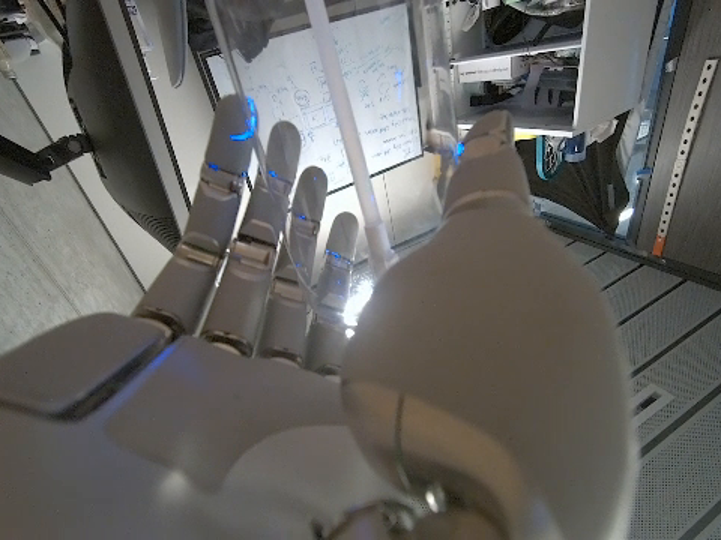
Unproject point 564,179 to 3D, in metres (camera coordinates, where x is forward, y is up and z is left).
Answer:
(2.044, 0.496, -1.200)

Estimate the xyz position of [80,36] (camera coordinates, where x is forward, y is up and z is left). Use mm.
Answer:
(406, 269, 350)

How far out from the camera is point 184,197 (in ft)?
1.479

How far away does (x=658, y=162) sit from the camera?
1753mm

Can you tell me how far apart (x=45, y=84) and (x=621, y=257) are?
123.01 inches

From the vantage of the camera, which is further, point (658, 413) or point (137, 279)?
point (137, 279)

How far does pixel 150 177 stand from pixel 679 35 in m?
2.121

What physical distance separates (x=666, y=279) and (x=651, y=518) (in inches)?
47.34

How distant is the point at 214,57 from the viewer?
1.531 meters

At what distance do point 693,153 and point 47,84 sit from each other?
3003 mm

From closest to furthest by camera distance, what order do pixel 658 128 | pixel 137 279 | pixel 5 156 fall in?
1. pixel 5 156
2. pixel 658 128
3. pixel 137 279

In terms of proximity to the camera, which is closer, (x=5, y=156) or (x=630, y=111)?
(x=5, y=156)

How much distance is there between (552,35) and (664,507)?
76.04 inches

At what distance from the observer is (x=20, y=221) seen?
1.098 m

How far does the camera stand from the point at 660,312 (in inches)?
65.43

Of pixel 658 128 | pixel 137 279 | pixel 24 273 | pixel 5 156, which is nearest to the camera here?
pixel 5 156

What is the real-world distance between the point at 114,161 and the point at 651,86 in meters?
2.196

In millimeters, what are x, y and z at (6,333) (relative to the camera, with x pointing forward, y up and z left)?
(847, -158, 949)

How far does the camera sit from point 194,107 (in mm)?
1746

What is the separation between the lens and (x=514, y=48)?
72.21 inches

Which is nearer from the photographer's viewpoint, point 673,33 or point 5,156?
point 5,156

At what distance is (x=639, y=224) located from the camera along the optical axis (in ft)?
6.405

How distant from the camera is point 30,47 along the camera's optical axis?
1.279 m
